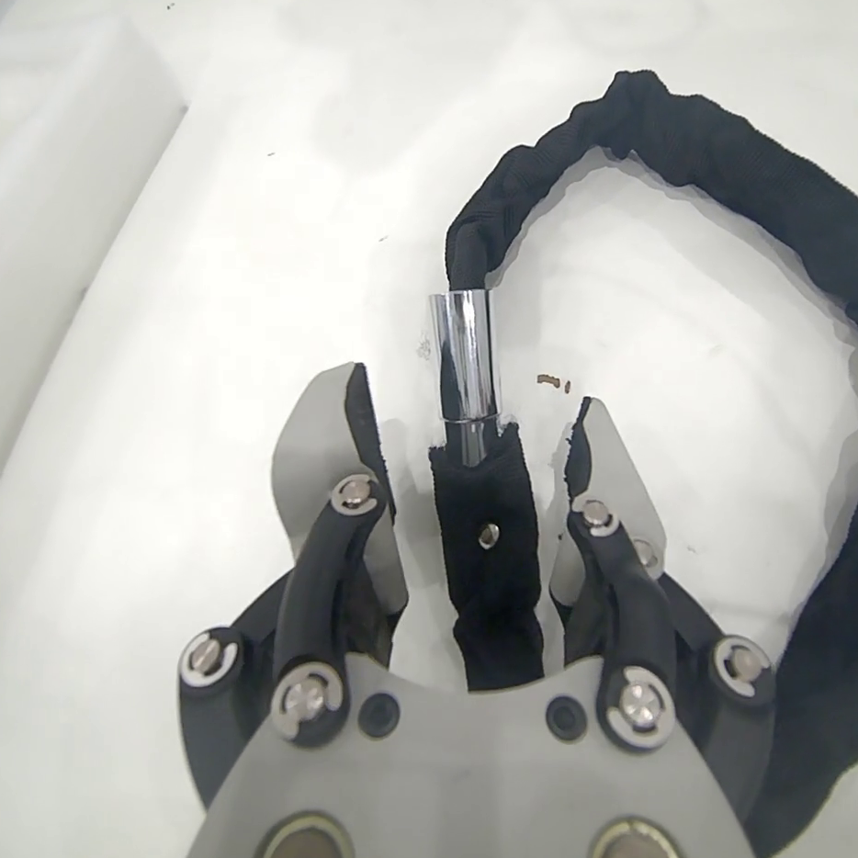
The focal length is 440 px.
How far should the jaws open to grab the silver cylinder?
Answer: Roughly 0.016 m
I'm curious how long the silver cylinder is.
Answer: Roughly 0.047 m
